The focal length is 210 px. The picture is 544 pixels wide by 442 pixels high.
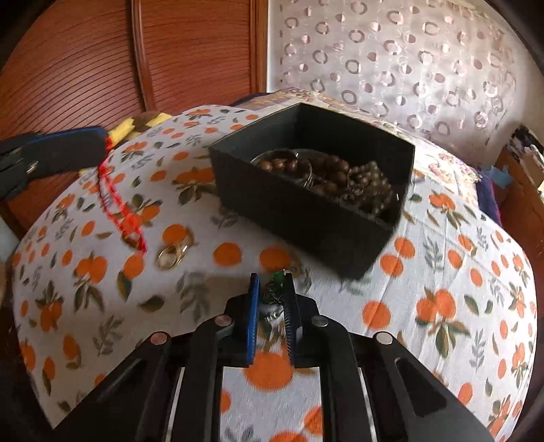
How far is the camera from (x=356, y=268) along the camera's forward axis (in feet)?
0.387

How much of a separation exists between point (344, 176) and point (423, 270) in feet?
0.327

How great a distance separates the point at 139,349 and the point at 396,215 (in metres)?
0.127

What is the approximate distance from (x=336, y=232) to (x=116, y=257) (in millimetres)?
168

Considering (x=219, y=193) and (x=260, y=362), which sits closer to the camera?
(x=260, y=362)

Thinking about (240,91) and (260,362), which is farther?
(240,91)

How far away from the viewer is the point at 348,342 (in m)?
0.064

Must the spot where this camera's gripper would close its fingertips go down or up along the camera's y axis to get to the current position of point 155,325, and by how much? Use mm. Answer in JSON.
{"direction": "down", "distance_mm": 25}

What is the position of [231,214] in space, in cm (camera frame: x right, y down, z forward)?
(-3.2, -1.2, 16.8)

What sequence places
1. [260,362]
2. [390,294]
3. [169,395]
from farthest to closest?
1. [390,294]
2. [260,362]
3. [169,395]

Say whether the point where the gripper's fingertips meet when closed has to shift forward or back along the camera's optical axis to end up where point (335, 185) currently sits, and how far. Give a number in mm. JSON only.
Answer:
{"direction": "forward", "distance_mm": 19}

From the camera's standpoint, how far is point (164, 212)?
170mm

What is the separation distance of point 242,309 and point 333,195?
0.102 metres

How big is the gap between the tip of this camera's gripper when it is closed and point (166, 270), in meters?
0.076

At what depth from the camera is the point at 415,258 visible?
0.460 feet

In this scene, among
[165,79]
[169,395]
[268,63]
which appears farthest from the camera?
[268,63]

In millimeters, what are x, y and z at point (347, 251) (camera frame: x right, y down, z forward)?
(43, 12, 113)

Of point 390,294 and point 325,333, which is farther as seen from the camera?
point 390,294

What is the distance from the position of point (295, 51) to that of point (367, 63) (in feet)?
2.299

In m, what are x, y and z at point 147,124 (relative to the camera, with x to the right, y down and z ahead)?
(-0.334, -0.286, 0.444)

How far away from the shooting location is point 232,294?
0.126 meters

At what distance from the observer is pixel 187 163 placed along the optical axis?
21.7 centimetres

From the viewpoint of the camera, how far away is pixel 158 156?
232 millimetres

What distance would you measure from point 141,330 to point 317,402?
0.115m

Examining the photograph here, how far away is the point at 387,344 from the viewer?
0.061 meters

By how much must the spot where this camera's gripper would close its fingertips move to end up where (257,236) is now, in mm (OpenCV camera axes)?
(-11, -32, 25)

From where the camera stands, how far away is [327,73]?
152.2cm
